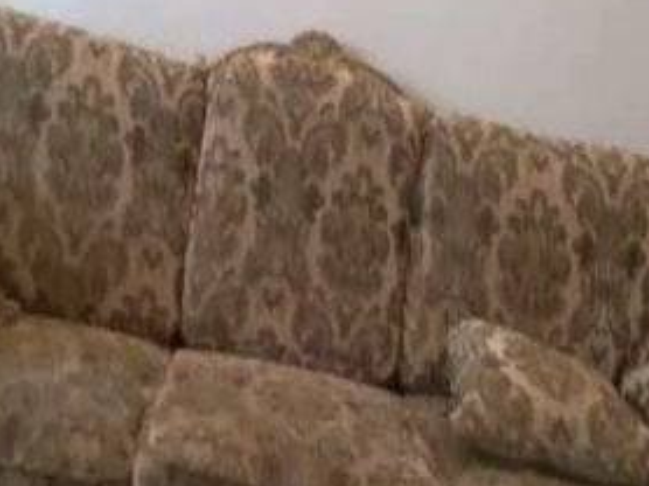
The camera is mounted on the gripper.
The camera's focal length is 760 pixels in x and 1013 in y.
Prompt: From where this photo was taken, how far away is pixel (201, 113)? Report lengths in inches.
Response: Close to 73.6 in.

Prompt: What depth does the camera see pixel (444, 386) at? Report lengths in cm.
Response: It's about 185.5 cm away.

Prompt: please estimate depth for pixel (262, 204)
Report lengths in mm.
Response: Close to 1840 mm.

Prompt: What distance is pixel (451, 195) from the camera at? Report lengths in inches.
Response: Roughly 74.9 in.

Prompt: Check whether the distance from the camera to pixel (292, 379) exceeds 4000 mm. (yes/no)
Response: No.

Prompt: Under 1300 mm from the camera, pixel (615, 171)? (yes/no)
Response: No.

